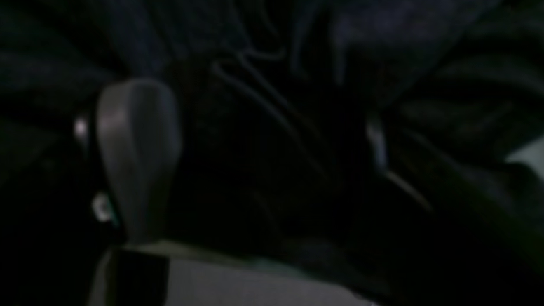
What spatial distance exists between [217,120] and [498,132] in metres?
0.070

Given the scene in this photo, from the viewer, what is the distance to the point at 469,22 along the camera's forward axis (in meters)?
0.097

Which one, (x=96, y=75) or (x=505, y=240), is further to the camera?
(x=96, y=75)

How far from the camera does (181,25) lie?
3.88 inches

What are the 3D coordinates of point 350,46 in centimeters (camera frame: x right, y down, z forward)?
(1.9, -2.6, 9.7)

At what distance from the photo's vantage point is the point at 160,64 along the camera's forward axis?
100 millimetres

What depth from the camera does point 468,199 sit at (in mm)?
71

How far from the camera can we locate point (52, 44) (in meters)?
0.101

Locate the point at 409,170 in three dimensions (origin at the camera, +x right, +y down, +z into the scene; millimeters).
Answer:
(27, 3, 78)

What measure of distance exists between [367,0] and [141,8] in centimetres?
5.8

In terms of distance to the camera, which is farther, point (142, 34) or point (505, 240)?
point (142, 34)

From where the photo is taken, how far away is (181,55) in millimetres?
100

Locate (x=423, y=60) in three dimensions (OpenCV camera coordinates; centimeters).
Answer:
(3.7, -2.3, 9.7)

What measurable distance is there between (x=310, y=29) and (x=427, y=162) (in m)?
0.043

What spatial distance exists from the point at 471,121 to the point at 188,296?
2.642ft

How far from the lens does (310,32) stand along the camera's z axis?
9.8 cm

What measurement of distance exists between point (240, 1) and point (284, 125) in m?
0.034

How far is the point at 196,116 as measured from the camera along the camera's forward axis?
0.331 feet
